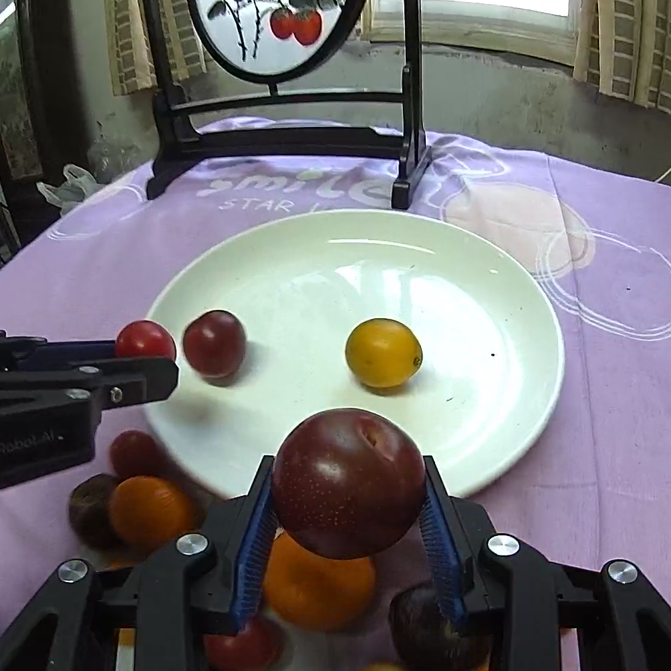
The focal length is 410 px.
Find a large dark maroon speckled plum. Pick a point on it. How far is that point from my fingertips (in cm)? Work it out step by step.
Where the fingertips would meet: pixel (352, 476), depth ≈ 12.9 cm
Large dark maroon speckled plum: pixel (349, 482), depth ≈ 9.3 cm
Forward = object depth - fingertip depth = 9.3 - 12.9 = -3.6 cm
Right of the fingertips ≈ -0.1 cm
Down from the fingertips ≈ -0.9 cm
Total distance = √(forward² + right² + down²) = √((-3.6)² + (-0.1)² + (-0.9)²) = 3.7 cm
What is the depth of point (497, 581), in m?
0.067
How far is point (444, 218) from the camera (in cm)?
37.8
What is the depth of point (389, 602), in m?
0.160
